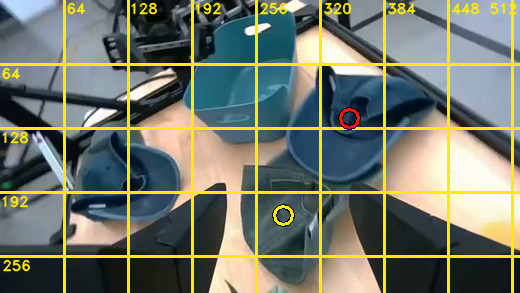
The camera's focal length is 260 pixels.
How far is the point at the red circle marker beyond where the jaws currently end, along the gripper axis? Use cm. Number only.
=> 34.8
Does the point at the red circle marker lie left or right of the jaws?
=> right
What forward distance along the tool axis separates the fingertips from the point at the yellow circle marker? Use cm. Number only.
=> 23.1
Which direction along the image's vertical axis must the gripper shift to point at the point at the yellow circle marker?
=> down
